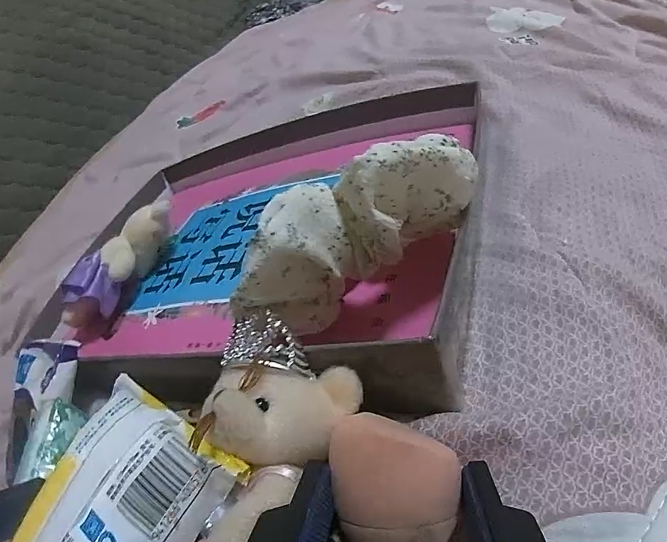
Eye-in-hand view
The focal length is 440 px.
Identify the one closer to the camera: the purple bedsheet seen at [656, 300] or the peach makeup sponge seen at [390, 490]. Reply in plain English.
The peach makeup sponge is closer.

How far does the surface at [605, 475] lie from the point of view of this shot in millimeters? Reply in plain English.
Its depth is about 98 mm.

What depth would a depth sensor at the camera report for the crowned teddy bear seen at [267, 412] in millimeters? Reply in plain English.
Roughly 107 mm.

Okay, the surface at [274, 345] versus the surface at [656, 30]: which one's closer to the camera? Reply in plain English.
That would be the surface at [274, 345].

